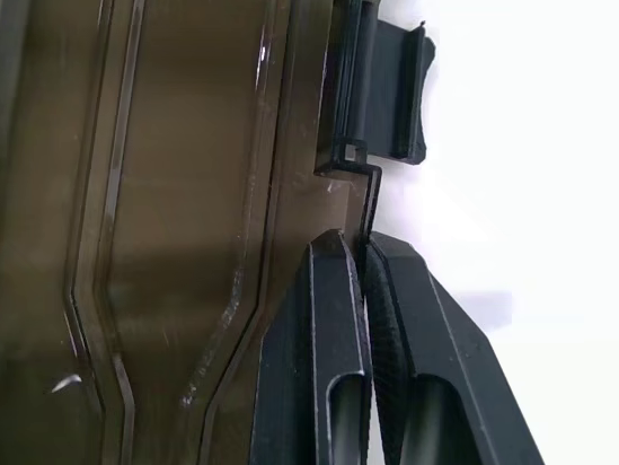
Along the camera's viewing axis, the spot at (359, 262) is 0.09 metres out.
In camera coordinates, the spot at (338, 208) has a depth of 0.11 metres.
The depth of the spot at (31, 351) is 0.09 metres.
Between the spot at (184, 263) and the spot at (359, 262), the distance is 0.04 metres.
Taking depth into account, the spot at (125, 323) and the spot at (429, 300) are 0.06 metres apart.
Seen from the camera, the spot at (113, 86) lies at a depth of 0.09 metres.
Between the spot at (125, 323) and the spot at (429, 300), the one more in the foreground is the spot at (429, 300).
